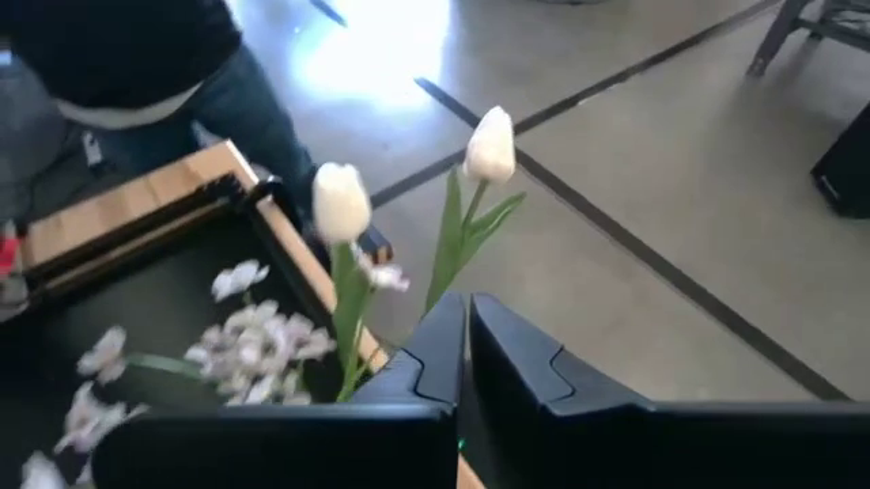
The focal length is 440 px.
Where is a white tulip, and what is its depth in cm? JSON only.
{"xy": [343, 205], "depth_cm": 24.9}
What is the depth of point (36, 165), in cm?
174.4
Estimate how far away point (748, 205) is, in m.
1.746
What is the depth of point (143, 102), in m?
0.788
